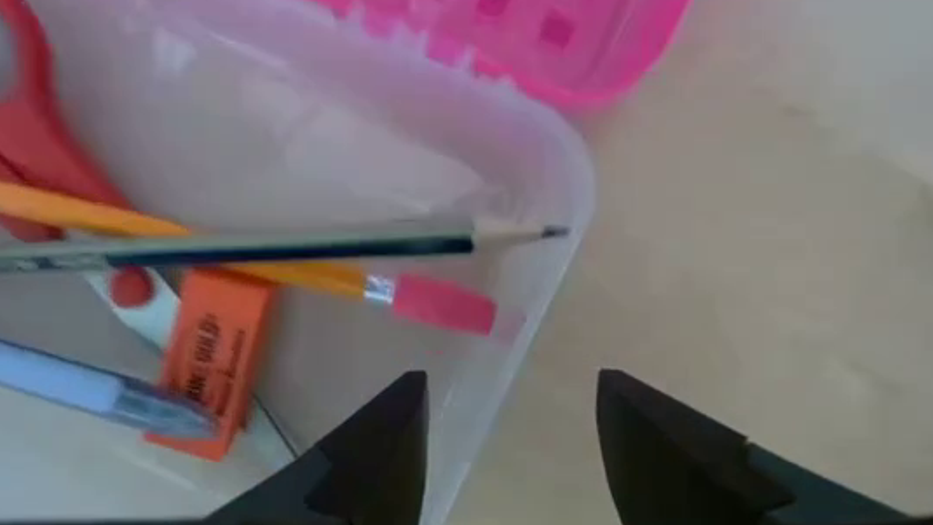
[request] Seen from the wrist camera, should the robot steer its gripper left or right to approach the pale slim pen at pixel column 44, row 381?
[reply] left
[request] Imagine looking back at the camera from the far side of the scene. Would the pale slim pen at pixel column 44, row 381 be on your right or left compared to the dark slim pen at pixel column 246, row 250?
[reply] right
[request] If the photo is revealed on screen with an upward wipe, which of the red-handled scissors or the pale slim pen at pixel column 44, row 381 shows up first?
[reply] the pale slim pen
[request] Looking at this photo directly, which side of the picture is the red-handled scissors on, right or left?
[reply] left
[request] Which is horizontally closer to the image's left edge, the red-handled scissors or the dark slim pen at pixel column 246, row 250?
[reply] the red-handled scissors
